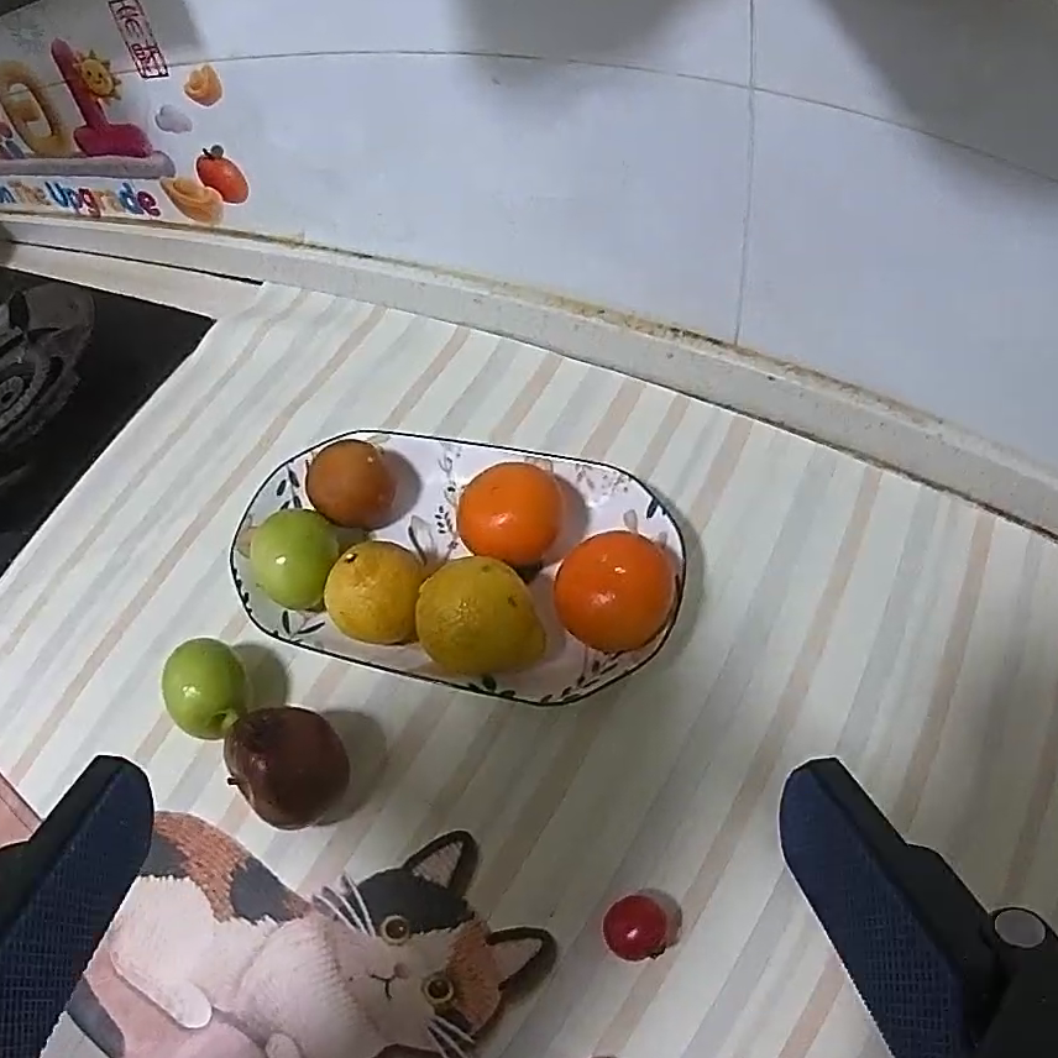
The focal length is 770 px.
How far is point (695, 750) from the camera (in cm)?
36.8
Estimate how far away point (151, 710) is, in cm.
43.7
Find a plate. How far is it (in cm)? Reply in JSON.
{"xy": [602, 501], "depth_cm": 43.9}
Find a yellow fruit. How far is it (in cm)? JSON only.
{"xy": [478, 623], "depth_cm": 36.5}
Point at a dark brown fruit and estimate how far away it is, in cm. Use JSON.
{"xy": [286, 757], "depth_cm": 34.6}
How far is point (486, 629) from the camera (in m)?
0.365
